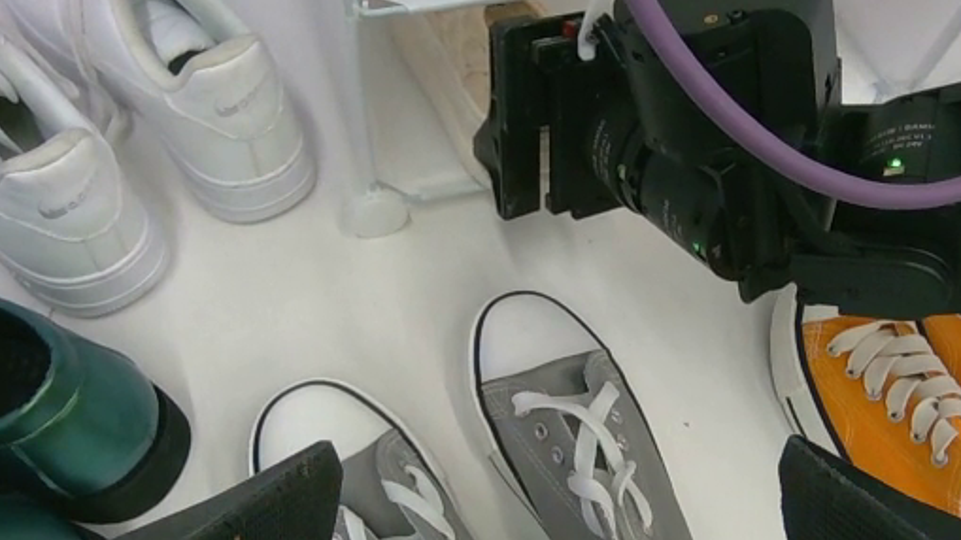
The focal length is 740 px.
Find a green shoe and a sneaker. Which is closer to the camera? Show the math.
Green shoe: pixel (57, 423), depth ≈ 30.1 cm
Sneaker: pixel (112, 10), depth ≈ 39.2 cm
Compare the depths: 30.1 < 39.2
Closer to the camera: green shoe
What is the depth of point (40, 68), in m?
0.39
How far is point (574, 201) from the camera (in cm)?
38.3
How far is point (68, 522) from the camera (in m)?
0.33
